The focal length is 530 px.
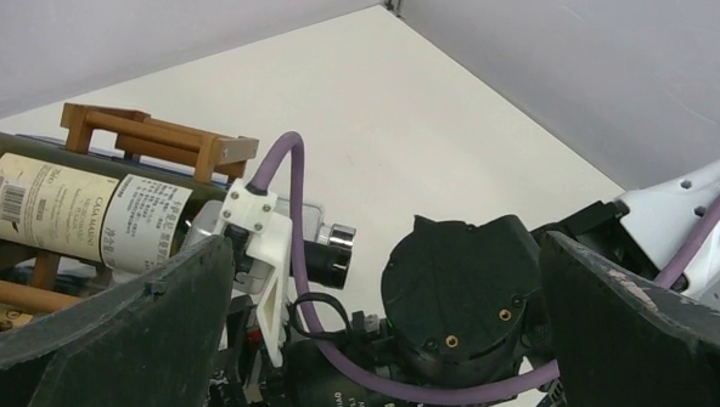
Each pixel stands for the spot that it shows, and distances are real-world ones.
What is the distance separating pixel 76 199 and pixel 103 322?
29.6 centimetres

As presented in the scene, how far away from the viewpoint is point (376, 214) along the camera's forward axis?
700mm

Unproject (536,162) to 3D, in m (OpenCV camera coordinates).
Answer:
(0.281, -0.066, 0.816)

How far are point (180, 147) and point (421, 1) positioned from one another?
2.511ft

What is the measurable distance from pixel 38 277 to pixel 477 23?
0.826 m

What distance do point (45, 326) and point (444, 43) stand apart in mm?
1040

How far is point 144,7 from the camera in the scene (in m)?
0.752

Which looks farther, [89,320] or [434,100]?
[434,100]

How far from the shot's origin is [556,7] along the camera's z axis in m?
0.834

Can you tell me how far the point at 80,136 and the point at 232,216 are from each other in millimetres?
247

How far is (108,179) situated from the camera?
35.6 cm

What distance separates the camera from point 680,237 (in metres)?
0.256

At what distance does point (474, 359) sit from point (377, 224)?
0.493m

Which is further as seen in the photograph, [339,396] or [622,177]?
[622,177]

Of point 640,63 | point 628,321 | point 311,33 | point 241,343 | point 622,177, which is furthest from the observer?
point 311,33

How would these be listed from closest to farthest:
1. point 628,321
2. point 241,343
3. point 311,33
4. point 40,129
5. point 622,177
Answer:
1. point 628,321
2. point 241,343
3. point 40,129
4. point 622,177
5. point 311,33

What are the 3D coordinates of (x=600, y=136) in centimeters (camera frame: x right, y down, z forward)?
(41.6, -11.5, 87.8)

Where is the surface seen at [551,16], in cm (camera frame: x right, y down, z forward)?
(32.0, -31.3, 84.5)

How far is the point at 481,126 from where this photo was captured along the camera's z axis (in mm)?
851

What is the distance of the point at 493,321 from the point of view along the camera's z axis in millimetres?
194

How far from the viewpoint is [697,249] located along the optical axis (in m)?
0.248

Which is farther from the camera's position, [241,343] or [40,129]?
[40,129]

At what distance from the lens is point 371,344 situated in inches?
10.33
